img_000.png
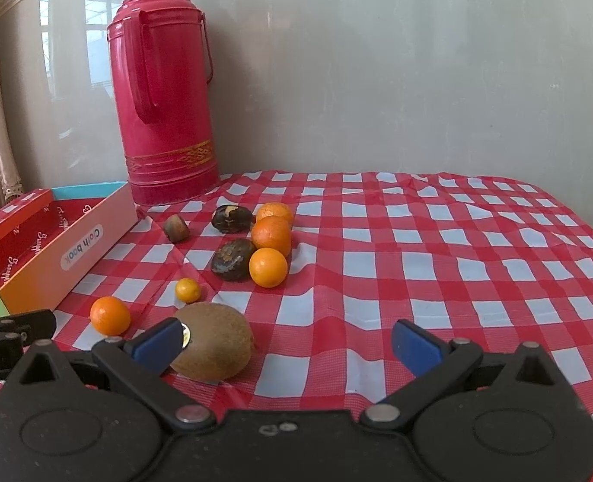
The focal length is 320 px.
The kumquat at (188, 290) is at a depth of 246 mm.
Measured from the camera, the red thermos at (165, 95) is 370 mm away.
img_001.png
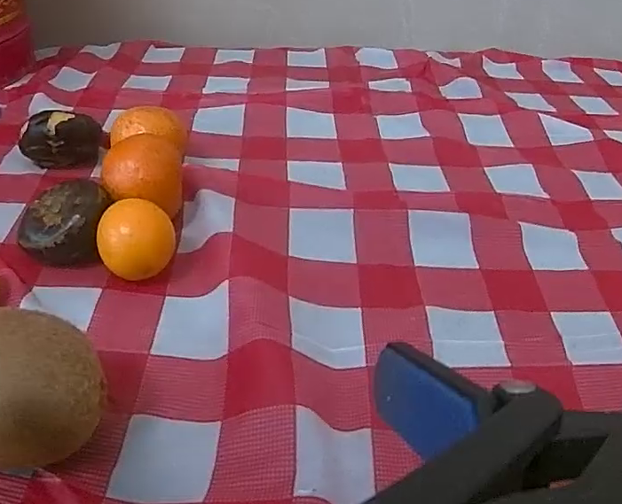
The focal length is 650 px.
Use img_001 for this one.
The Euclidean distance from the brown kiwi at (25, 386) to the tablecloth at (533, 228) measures 244 mm.
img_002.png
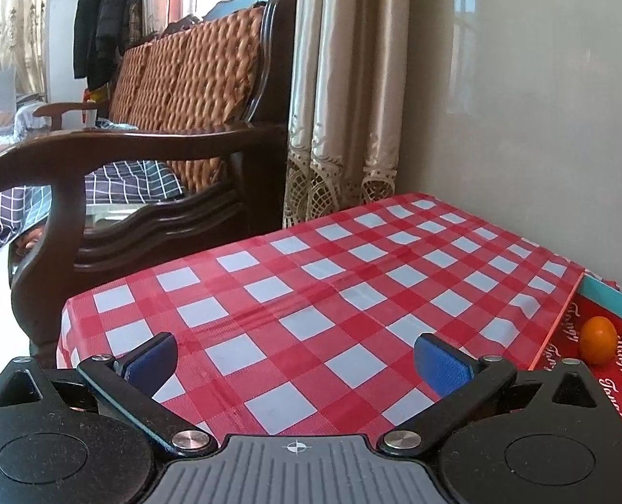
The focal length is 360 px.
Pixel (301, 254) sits 369 mm from the camera.
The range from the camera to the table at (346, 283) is 326 mm.
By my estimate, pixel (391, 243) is 408 mm from the camera.
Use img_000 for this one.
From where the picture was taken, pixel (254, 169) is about 557 mm away.
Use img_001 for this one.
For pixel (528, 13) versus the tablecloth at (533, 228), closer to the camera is the tablecloth at (533, 228).
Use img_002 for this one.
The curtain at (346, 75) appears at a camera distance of 530 mm.
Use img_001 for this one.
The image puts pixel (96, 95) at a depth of 412 mm.
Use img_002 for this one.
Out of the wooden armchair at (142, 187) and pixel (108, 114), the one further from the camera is pixel (108, 114).
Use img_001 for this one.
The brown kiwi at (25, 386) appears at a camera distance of 165 mm.
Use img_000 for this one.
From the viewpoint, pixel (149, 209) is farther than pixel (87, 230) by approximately 138 mm.
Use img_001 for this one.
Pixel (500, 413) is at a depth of 87 mm.
